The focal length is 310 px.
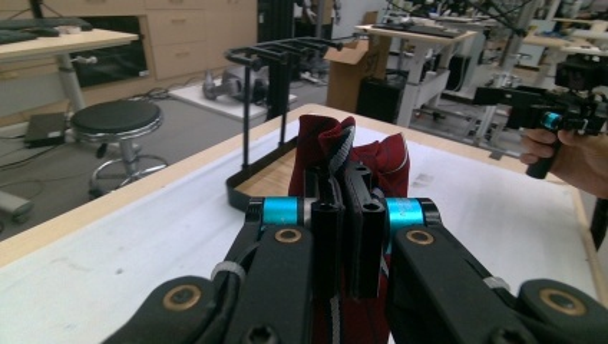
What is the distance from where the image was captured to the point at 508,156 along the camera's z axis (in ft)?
2.02

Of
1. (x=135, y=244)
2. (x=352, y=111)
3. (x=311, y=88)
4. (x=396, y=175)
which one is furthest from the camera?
(x=311, y=88)

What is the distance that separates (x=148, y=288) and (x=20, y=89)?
172.7 centimetres

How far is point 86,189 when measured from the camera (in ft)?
4.77

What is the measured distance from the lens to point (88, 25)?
145.5cm

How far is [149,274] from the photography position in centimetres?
30.4

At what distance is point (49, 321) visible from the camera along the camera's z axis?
25.7 cm

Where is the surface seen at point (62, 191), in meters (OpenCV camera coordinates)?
(-1.121, 0.090, 1.431)

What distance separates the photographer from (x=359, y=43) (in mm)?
2341

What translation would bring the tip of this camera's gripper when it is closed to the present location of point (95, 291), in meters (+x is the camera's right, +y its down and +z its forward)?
(-0.202, 0.103, 0.170)

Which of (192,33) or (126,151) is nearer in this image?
(126,151)

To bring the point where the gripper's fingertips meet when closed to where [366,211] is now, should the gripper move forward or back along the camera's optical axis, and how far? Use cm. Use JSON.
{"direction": "back", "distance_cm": 3.5}

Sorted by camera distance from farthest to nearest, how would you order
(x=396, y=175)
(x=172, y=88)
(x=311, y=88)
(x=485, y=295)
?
(x=311, y=88)
(x=172, y=88)
(x=396, y=175)
(x=485, y=295)

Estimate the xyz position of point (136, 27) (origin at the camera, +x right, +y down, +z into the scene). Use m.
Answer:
(-1.265, -1.089, 2.334)

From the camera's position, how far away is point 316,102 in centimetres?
276.2

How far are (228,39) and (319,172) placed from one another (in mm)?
3316

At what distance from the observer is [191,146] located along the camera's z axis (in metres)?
1.87

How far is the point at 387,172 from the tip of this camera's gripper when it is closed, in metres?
0.03

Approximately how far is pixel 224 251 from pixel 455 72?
10.978ft

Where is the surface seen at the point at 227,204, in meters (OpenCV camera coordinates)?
(-0.101, 0.042, 0.408)

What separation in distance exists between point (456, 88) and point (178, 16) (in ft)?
8.81

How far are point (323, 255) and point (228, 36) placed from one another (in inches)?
131.42

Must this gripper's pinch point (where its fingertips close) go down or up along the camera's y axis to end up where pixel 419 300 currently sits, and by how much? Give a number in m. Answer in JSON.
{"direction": "down", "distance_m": 0.017}

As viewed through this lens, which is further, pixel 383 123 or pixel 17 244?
pixel 383 123

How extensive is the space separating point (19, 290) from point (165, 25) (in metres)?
2.73

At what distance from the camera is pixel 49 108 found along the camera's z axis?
6.565ft

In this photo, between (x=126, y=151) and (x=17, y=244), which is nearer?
(x=17, y=244)
